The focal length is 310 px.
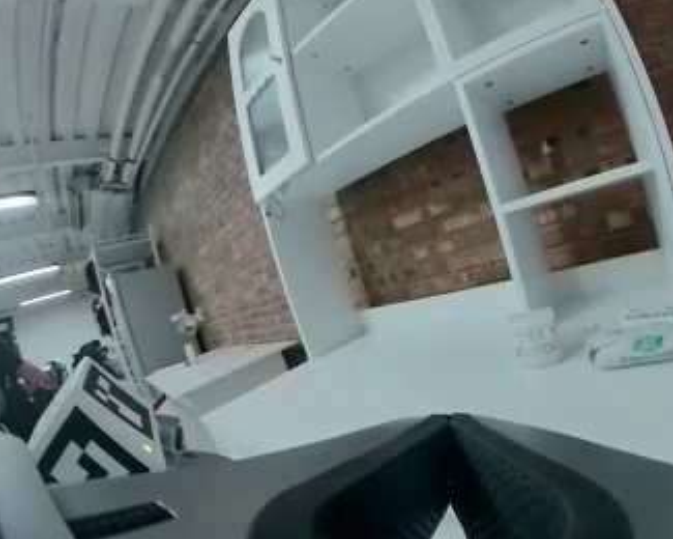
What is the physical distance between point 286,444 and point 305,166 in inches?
23.72

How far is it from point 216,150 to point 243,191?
15.74 inches

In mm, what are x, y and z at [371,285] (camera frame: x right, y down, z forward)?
(123, 56, 1137)

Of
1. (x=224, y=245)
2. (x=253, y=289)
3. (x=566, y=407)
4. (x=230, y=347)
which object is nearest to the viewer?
(x=566, y=407)

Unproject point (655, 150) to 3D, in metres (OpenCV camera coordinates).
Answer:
(0.419, -0.172, 0.259)

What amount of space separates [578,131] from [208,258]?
7.155ft

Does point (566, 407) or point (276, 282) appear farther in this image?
point (276, 282)

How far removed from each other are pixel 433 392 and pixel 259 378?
3.669 ft

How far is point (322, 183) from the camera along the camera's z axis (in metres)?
0.958

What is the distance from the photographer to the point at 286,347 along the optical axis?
1.546 meters

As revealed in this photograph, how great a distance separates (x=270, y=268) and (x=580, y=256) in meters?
1.370

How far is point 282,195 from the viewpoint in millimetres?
978

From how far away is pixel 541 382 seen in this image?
13.44 inches

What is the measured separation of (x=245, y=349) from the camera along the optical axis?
1.831 metres

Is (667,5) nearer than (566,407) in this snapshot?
No

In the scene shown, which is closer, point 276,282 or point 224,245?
point 276,282

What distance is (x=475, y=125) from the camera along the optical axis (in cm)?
46.5

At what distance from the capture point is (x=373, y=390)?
56.6 centimetres

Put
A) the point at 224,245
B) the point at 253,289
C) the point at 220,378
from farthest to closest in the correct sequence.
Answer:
the point at 224,245 → the point at 253,289 → the point at 220,378

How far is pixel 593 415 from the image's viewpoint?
0.230 meters

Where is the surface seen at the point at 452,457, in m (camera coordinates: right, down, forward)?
(0.036, 0.067, 0.095)

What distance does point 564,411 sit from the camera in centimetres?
26.4

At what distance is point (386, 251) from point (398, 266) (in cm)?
6.8
